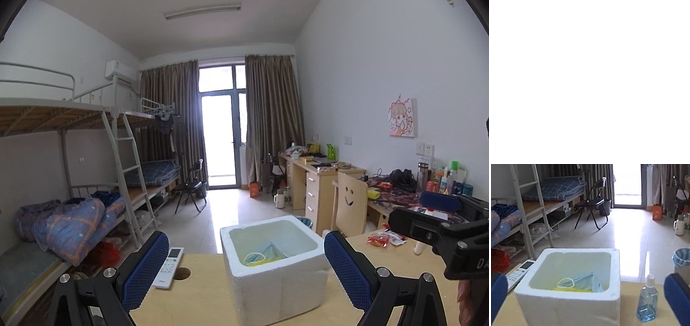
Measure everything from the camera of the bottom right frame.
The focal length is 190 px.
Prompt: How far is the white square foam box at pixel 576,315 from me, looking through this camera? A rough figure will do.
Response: 12 inches.

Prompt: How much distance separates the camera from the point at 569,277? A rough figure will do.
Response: 18 inches.

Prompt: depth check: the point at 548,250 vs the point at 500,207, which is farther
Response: The point at 500,207.

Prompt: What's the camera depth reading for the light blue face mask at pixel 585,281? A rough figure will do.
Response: 17 inches.

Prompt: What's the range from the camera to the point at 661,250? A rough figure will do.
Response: 86 inches.

